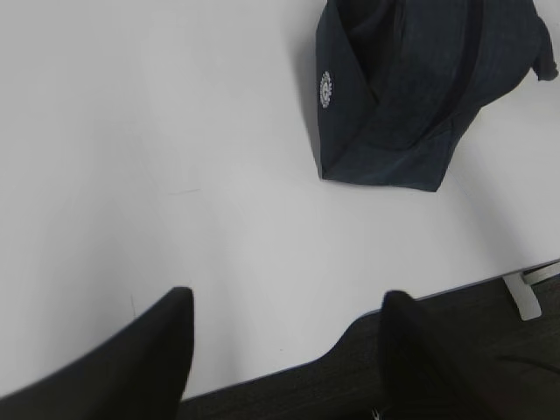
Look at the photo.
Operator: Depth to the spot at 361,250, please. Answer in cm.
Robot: 42
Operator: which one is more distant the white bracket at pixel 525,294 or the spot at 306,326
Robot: white bracket at pixel 525,294
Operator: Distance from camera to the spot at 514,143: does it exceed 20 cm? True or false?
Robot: True.
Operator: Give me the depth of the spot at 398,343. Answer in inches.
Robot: 4
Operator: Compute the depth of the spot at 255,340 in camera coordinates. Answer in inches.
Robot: 15
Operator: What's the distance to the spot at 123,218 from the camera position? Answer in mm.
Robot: 420
